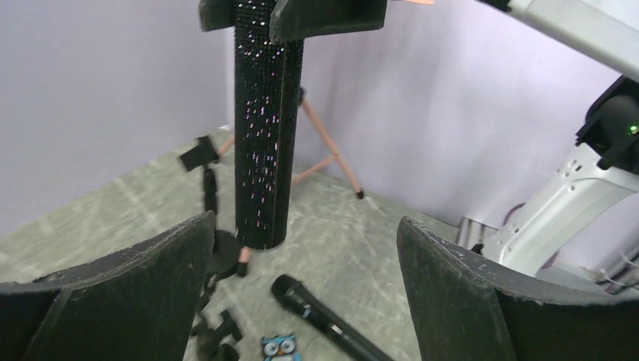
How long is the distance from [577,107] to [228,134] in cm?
80.3

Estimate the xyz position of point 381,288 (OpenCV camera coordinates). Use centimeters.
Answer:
(11.3, 19.0, 58.2)

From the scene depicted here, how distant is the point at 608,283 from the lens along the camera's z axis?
2.124ft

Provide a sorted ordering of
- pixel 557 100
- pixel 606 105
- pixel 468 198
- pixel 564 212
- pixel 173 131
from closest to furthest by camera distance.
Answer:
1. pixel 606 105
2. pixel 564 212
3. pixel 557 100
4. pixel 468 198
5. pixel 173 131

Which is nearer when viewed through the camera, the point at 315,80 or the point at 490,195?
the point at 490,195

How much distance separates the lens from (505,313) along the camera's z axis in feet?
0.204

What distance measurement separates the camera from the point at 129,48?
646mm

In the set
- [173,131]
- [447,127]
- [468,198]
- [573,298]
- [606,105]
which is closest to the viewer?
[573,298]

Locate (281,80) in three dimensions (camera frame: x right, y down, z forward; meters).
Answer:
(-0.021, -0.058, 0.183)

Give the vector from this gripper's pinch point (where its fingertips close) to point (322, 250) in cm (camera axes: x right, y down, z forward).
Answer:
(1.4, 11.4, 48.5)

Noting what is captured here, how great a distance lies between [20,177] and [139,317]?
2.166 ft

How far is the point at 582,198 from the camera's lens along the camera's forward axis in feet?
1.169

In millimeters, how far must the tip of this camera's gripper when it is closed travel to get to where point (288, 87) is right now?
83

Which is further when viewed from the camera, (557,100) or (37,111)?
(557,100)

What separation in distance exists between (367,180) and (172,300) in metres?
0.763

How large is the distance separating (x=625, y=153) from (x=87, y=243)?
2.487 ft

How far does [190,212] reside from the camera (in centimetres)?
66.2

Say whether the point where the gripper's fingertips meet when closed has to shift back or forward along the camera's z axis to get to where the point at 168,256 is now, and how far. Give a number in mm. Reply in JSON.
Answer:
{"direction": "back", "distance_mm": 46}

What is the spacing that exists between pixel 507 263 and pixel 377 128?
1.397 ft

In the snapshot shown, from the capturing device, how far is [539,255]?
16.13 inches

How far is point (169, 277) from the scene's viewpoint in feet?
0.341

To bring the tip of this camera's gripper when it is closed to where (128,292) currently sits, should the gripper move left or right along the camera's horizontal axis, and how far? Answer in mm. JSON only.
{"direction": "left", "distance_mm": 42}

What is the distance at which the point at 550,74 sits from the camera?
566 millimetres

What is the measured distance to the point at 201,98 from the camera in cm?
85.9

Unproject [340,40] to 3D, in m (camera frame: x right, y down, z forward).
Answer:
(0.047, -0.312, 0.710)

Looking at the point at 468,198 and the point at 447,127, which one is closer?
the point at 447,127

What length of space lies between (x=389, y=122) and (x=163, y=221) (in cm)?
52.5
